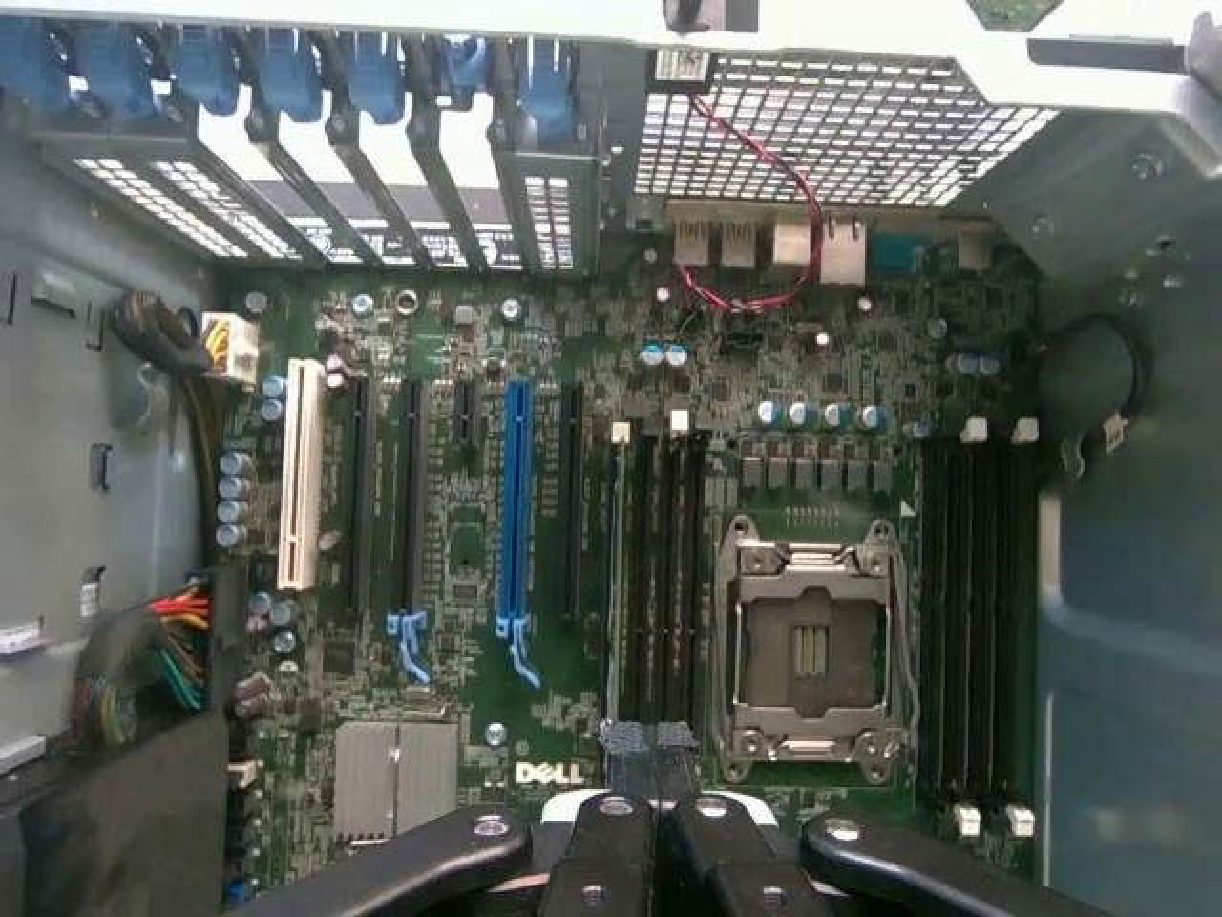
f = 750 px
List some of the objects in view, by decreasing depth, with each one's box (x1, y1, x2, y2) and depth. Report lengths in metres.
- black memory slot: [995, 449, 1039, 802], 0.302 m
- black memory slot: [945, 449, 976, 793], 0.301 m
- black memory slot: [968, 443, 1010, 800], 0.300 m
- black memory slot: [918, 443, 949, 802], 0.300 m
- green computer motherboard: [225, 248, 1037, 888], 0.298 m
- black memory slot: [666, 434, 706, 730], 0.295 m
- black memory slot: [647, 437, 684, 722], 0.294 m
- black memory slot: [621, 436, 657, 722], 0.293 m
- black memory slot: [556, 384, 584, 621], 0.292 m
- black memory slot: [393, 380, 428, 609], 0.289 m
- blue expansion slot: [496, 380, 542, 688], 0.289 m
- black memory slot: [342, 376, 376, 615], 0.287 m
- white expansion slot: [277, 359, 325, 590], 0.281 m
- multicolored cable bundle: [204, 321, 229, 371], 0.270 m
- multicolored cable bundle: [149, 585, 210, 711], 0.258 m
- multicolored cable bundle: [71, 674, 137, 749], 0.220 m

